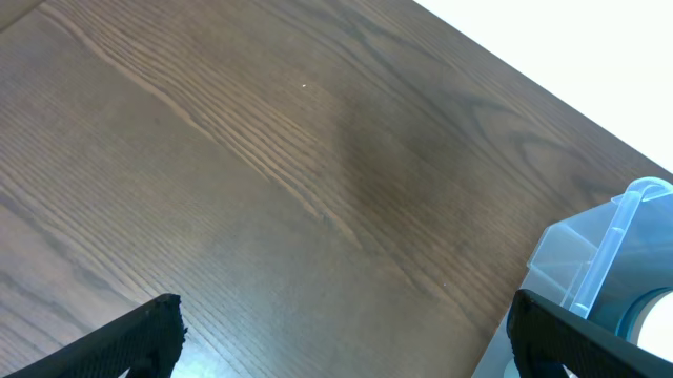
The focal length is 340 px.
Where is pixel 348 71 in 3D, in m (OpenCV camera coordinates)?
(0.014, -0.160, 0.464)

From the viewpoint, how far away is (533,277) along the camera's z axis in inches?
15.64

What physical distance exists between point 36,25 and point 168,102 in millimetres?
194

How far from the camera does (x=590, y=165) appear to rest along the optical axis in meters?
0.475

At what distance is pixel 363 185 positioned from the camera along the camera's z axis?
0.422 metres

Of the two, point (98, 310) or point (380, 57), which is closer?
point (98, 310)

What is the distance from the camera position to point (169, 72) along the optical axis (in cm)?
42.9

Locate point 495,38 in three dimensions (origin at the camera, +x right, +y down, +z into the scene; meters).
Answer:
(0.225, -0.217, 0.485)

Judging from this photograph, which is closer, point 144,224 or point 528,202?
point 144,224

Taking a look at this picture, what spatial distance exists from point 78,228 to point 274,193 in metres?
0.212

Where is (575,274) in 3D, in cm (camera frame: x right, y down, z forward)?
(22.3, 8.0, 31.7)

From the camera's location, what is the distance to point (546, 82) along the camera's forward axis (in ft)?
1.613

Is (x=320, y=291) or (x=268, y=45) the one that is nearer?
(x=320, y=291)

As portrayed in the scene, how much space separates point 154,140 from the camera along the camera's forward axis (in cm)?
40.2

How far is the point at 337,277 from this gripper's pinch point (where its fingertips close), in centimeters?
29.9

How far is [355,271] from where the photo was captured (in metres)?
0.391

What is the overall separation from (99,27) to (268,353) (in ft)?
1.483

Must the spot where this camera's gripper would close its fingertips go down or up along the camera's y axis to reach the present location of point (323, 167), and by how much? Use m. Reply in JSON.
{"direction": "up", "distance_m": 0.061}

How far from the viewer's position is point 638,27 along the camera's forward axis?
367mm

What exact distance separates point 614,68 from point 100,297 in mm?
645

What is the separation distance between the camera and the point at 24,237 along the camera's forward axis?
13.94 inches

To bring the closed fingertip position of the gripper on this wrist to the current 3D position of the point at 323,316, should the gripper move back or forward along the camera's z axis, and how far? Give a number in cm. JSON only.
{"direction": "forward", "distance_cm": 27.8}

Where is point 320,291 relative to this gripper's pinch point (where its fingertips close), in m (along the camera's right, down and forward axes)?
(-0.019, 0.079, 0.285)

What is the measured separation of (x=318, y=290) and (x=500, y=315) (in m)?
0.217

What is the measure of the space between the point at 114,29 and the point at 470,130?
19.13 inches
